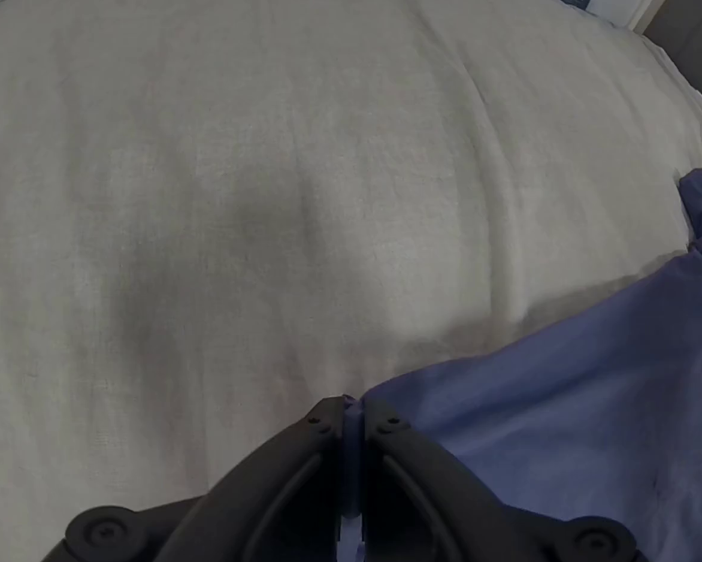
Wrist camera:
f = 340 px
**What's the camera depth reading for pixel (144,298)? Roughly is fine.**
0.14 m

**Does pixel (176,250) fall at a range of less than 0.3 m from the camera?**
yes

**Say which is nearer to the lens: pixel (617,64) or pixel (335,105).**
pixel (335,105)

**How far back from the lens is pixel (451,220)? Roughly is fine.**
0.18 m

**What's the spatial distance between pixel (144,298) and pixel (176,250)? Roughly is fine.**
0.03 m

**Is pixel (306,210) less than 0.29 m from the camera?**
yes

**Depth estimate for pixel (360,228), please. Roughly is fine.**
0.17 m

